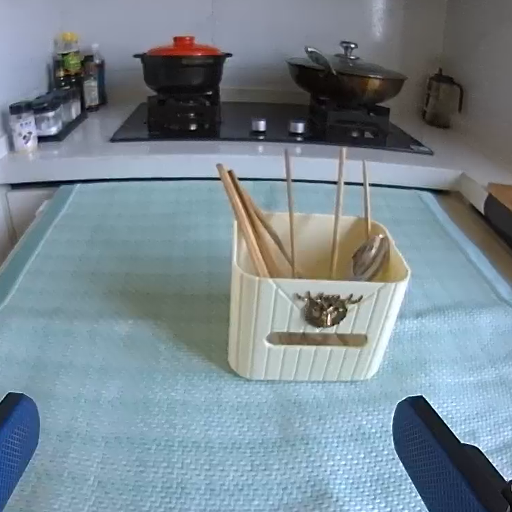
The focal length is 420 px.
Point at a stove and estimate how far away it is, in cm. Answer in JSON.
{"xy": [195, 115], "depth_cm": 99.2}
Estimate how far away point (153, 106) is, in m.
0.984
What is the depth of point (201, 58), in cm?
91.2
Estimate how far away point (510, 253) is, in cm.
63.3
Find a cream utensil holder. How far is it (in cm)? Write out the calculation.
Location: (313, 326)
Edge pixels: (231, 294), (402, 301)
Span in pixels = √((402 − 231)² + (301 − 294)²) = 171 px
Actual span ≈ 15.3 cm
Distance = focal length × actual span / span in pixels = 420 × 15.3 / 171 = 37.6 cm
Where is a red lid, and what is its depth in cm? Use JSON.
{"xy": [180, 44], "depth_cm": 93.3}
